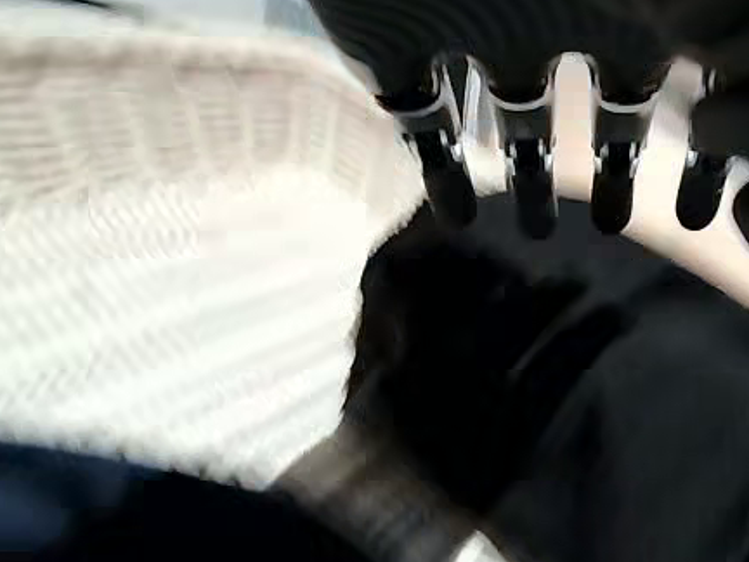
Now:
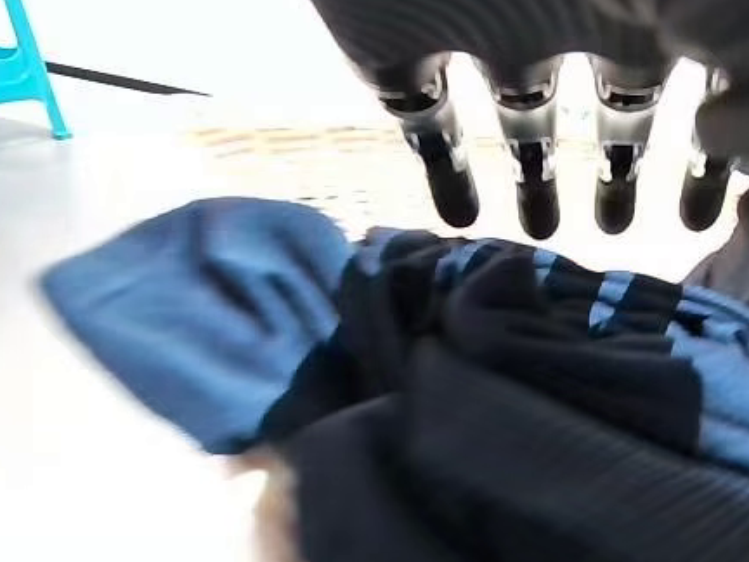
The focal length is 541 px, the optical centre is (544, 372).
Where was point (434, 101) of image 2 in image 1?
on the gripper
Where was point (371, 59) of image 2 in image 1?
on the gripper
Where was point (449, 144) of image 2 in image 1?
on the gripper
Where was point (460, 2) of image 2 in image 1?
on the gripper
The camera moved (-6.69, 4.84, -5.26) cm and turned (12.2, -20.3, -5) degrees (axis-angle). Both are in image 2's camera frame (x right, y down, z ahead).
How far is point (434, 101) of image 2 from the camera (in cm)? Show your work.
Same point in image 1: it moves with the camera, so can't triangulate
Estimated depth ~ 12.6 cm
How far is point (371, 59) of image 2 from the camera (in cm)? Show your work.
Same point in image 1: it moves with the camera, so can't triangulate
Estimated depth ~ 8.6 cm
